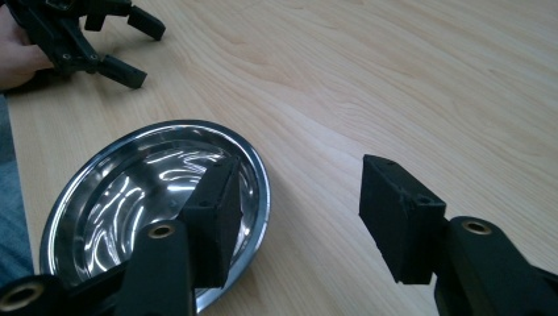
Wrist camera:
[INFO] distance camera to the point at (452, 134) (inches): 9.4
[INFO] bowl position in the image: (120, 198)
